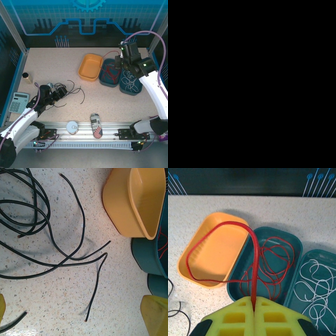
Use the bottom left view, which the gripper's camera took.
Operator: Suppose you drive the end effector forward by 13 centimetres. Would you still come up short of the orange tray at (123, 206)? (Y/N)
Robot: Y
Operator: Sideways and up-down adjustment to point the claw at the orange tray at (123, 206)? Answer in centimetres.
Robot: 9.1 centimetres right, then 3.4 centimetres up
